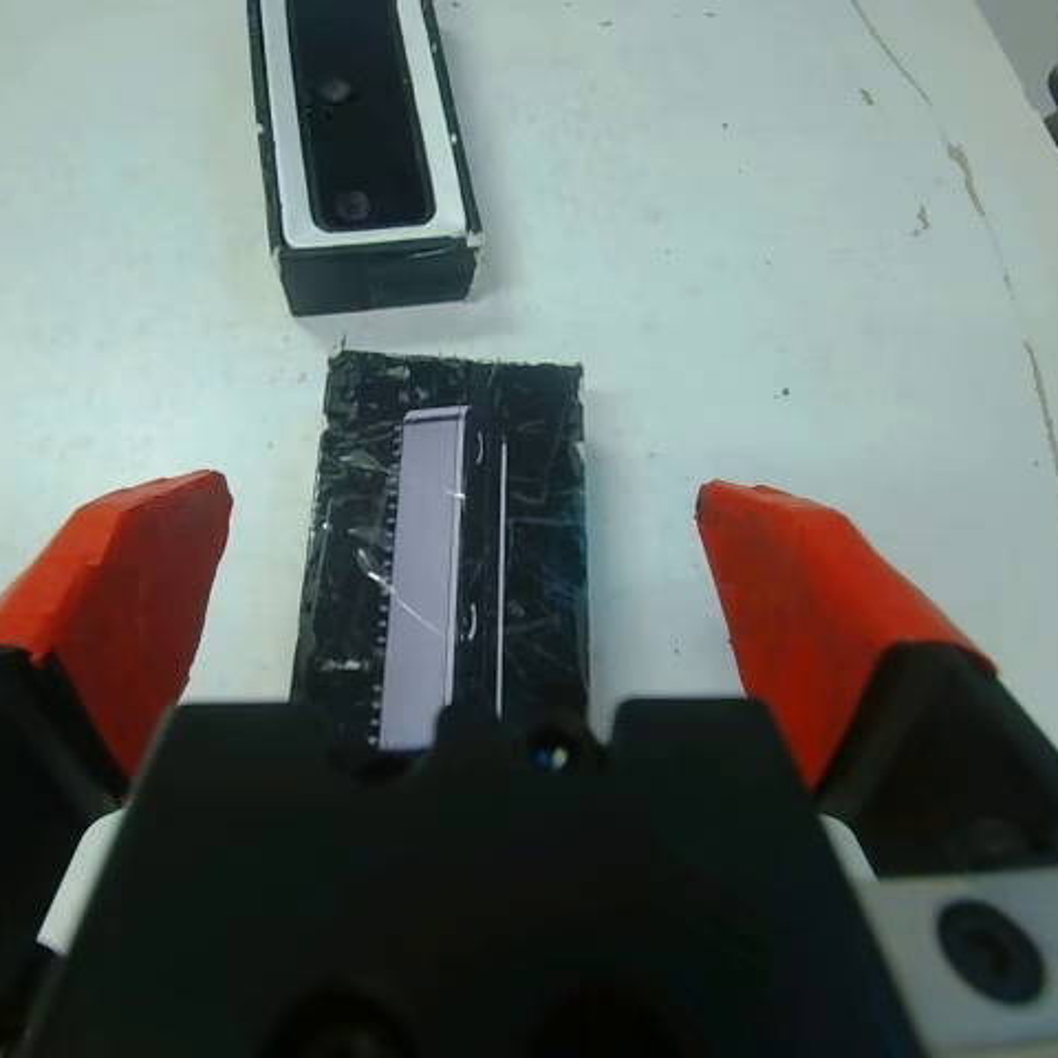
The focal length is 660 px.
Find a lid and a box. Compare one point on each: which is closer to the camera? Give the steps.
Lid: pixel (448, 552), depth ≈ 13.0 cm
Box: pixel (360, 155), depth ≈ 16.4 cm
Depths: 13.0 < 16.4
Answer: lid
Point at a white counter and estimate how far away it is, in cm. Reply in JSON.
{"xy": [25, 287], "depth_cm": 17.7}
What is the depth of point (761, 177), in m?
0.197
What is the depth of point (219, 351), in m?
0.173
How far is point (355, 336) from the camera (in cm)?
17.6
